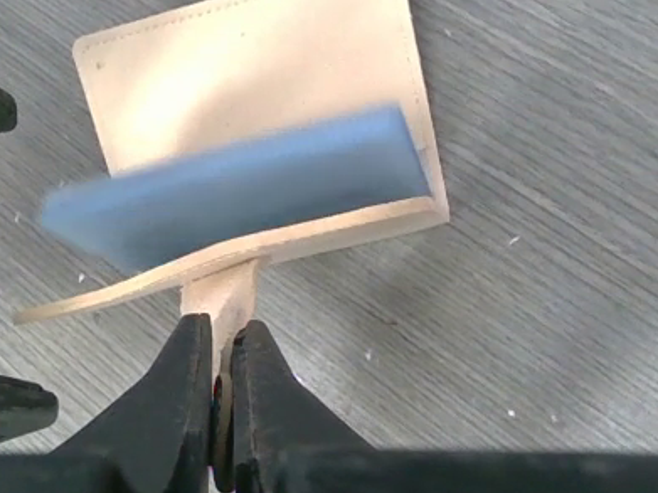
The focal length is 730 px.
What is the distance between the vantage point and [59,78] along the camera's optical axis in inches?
9.94

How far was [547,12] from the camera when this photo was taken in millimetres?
222

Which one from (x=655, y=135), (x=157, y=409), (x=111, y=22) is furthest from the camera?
(x=111, y=22)

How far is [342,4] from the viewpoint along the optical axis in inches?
8.63

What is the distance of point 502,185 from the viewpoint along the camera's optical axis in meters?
0.22

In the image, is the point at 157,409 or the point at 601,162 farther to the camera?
the point at 601,162

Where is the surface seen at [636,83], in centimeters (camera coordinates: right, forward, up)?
(8.6, 21.7, 4.6)

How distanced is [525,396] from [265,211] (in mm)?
101

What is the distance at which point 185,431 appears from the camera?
0.278ft

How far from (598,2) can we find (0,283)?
0.22 metres

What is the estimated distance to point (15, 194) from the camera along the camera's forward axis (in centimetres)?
25.6

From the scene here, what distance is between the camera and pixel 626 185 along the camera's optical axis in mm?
217

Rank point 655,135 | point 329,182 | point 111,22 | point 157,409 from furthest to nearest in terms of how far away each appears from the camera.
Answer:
point 111,22 → point 655,135 → point 329,182 → point 157,409

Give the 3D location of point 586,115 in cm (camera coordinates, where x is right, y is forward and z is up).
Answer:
(7.3, 22.0, 3.8)

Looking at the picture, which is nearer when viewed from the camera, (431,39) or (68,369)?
(431,39)

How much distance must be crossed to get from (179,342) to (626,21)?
0.544ft

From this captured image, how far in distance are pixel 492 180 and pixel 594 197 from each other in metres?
0.03

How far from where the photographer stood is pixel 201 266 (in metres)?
0.15

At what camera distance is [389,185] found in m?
0.18

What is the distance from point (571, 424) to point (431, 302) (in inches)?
2.06

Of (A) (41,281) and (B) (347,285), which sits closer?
(B) (347,285)

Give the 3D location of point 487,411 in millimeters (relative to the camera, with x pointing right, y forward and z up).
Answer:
(46, 224, -49)
